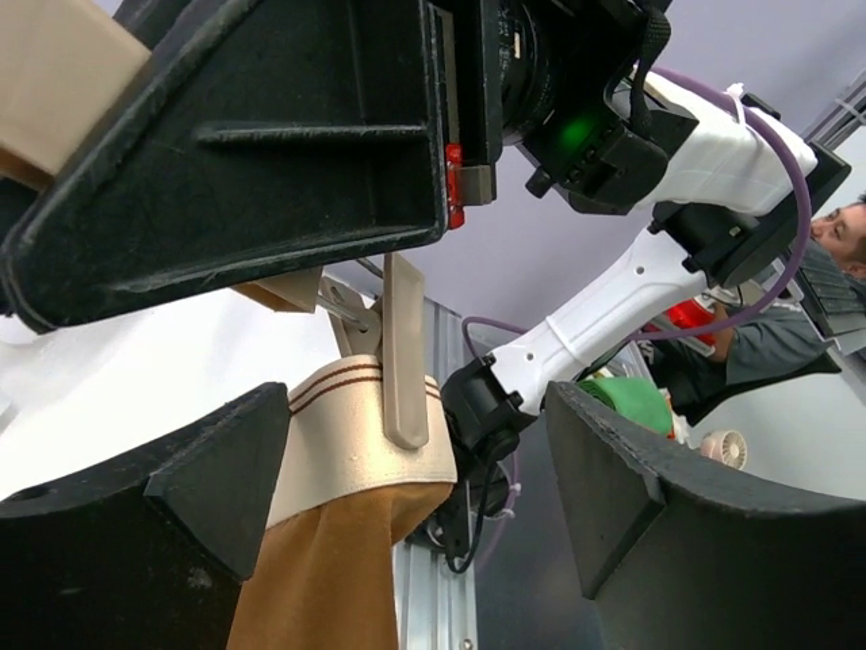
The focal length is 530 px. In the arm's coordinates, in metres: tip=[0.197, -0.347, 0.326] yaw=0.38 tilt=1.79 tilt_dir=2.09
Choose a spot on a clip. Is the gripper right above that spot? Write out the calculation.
Clip: pixel (403, 355)
Where the gripper would land: (416, 390)
Error right in the picture ≈ -0.008 m
Error up in the picture ≈ 0.003 m
Picture right, in the arm's axes = (cos(yaw), sin(yaw)) = (cos(0.38), sin(0.38)) = (0.929, 0.371)
Picture up, in the arm's axes = (-sin(yaw), cos(yaw)) = (-0.371, 0.929)
Move = error right × picture right + error up × picture up = -0.008 × (0.929, 0.371) + 0.003 × (-0.371, 0.929) = (-0.009, 0.000) m
Goal = tip + move = (0.197, -0.347) + (-0.009, 0.000) = (0.188, -0.347) m
Distance to move = √((-0.009)² + 0.000²) = 0.009 m
Lined up (within 0.02 m)? 0.009 < 0.02, so yes
